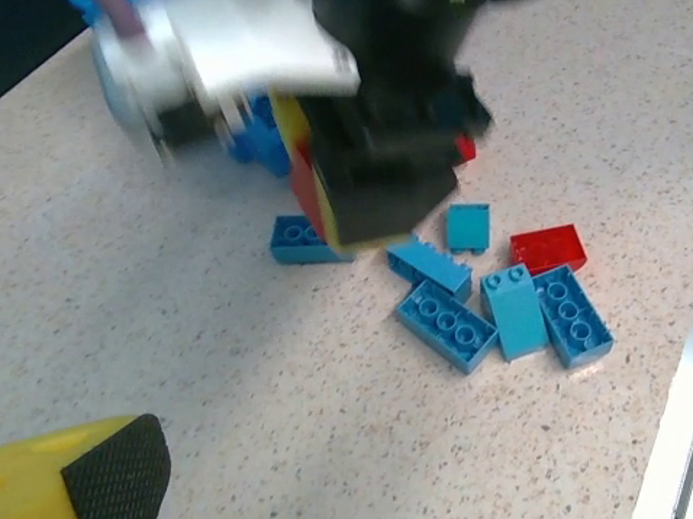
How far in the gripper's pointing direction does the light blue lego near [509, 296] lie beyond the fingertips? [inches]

Only counting the approach direction, the light blue lego near [509, 296] is forward of the fingertip plane by 9.7 inches.

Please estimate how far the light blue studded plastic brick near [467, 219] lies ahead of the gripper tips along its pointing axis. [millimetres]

The axial distance from the jaws to the light blue studded plastic brick near [467, 219] is 312 millimetres.

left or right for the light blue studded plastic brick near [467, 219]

To center on the light blue studded plastic brick near [467, 219], the arm must translate right.

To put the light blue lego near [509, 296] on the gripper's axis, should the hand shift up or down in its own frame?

In gripper coordinates, pointing straight at the light blue lego near [509, 296] requires the gripper to move down.

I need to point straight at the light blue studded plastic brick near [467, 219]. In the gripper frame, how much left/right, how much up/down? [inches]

The sideways and vertical offset from the gripper's axis to the light blue studded plastic brick near [467, 219] is 0.9 inches to the right and 4.0 inches down.

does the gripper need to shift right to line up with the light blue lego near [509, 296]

yes

